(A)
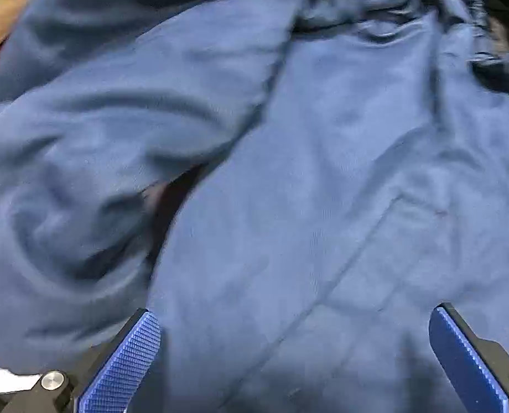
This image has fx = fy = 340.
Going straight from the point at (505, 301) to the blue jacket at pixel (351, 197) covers 9.5 cm.
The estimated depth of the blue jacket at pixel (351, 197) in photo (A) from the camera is 16.1 cm.
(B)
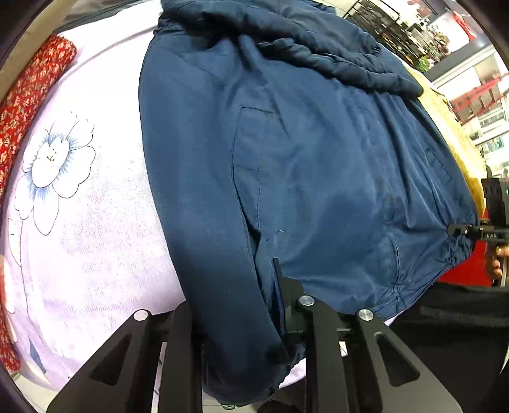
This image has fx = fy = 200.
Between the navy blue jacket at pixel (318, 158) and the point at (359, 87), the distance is 19.9 cm.
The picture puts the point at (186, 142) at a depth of 12.0 cm.
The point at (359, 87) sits 23.3 cm from the camera.
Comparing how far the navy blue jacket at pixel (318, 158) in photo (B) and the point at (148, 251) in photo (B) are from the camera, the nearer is the point at (148, 251) in photo (B).
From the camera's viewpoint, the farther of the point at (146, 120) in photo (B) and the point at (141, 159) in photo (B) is the point at (141, 159) in photo (B).
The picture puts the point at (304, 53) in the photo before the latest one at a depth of 20.7 cm.
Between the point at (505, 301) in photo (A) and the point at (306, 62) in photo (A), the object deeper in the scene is the point at (306, 62) in photo (A).
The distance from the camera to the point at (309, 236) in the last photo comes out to 15.4 cm.
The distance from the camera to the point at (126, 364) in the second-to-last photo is 8.9 cm.
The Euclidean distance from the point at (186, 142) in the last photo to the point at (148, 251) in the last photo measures 9.0 cm.
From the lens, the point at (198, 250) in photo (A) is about 15.8 cm away.
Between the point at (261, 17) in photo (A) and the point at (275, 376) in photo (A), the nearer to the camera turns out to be the point at (275, 376) in photo (A).
